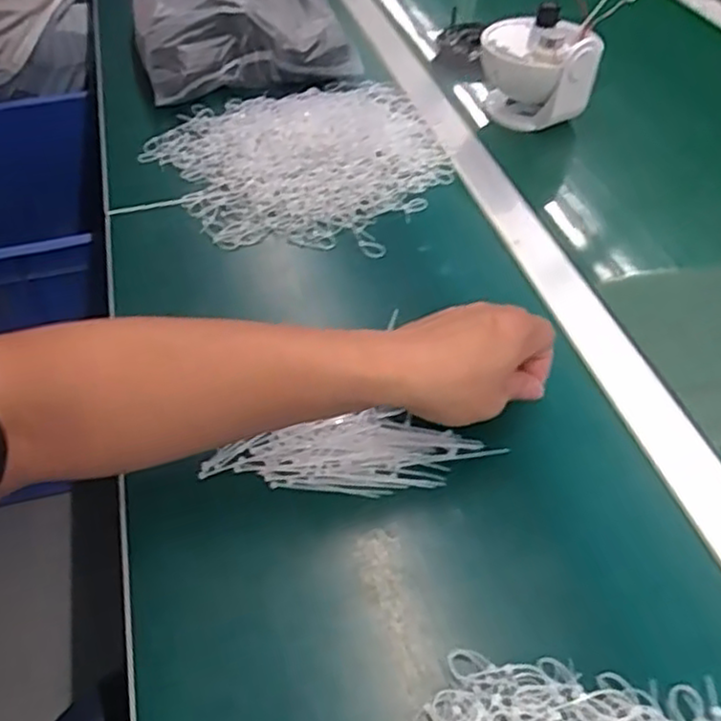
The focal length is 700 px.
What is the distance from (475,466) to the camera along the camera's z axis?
1.554 ft

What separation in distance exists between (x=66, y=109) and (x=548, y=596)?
105.5cm

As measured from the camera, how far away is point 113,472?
1.280ft

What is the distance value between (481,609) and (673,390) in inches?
8.95

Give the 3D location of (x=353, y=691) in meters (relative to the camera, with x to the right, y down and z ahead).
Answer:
(-0.005, 0.176, 0.378)

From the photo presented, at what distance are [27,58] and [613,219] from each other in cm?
103.3

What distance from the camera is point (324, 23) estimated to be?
798 millimetres

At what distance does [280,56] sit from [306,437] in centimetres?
49.9

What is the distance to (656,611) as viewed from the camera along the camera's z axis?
416 millimetres

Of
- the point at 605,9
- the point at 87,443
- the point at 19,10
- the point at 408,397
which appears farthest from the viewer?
the point at 19,10

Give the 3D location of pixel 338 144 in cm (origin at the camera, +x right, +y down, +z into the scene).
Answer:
(-2.4, -21.4, 68.8)

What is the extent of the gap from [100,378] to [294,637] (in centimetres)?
18.1

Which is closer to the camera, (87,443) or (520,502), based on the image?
(87,443)

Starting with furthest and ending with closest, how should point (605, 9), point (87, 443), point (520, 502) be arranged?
point (605, 9) > point (520, 502) > point (87, 443)

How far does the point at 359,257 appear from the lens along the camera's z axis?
2.000 ft

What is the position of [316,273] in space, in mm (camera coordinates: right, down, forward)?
(-40, -76, 601)

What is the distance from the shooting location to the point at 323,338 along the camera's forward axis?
402 mm

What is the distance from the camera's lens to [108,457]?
377mm

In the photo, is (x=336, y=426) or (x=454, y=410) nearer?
(x=454, y=410)

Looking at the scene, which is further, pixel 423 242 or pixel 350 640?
pixel 423 242

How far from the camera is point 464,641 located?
1.305ft

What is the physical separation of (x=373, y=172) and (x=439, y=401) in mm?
330

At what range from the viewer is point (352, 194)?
0.65 m
